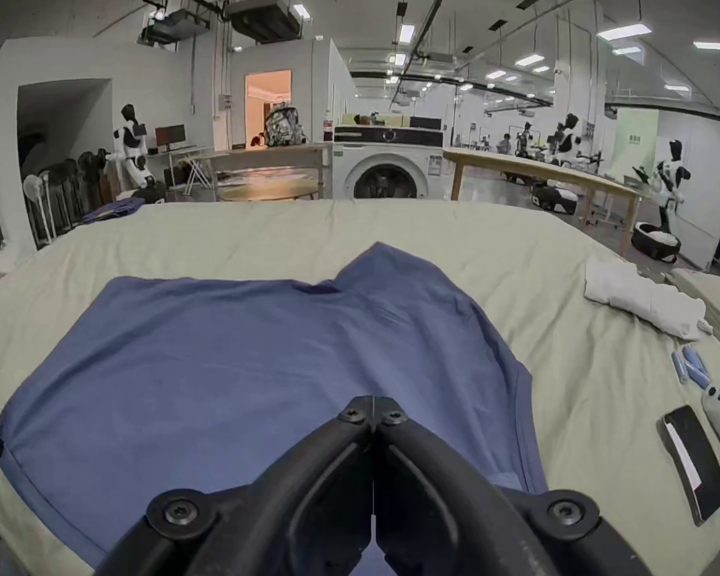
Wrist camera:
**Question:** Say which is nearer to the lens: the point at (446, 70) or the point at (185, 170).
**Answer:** the point at (185, 170)

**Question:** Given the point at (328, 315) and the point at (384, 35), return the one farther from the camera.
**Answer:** the point at (384, 35)

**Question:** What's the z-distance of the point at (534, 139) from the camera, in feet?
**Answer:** approximately 16.3 ft

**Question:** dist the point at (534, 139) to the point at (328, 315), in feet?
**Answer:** approximately 23.1 ft

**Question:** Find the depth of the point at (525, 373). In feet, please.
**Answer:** approximately 0.9 ft

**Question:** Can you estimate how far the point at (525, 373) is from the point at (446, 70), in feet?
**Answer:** approximately 28.3 ft

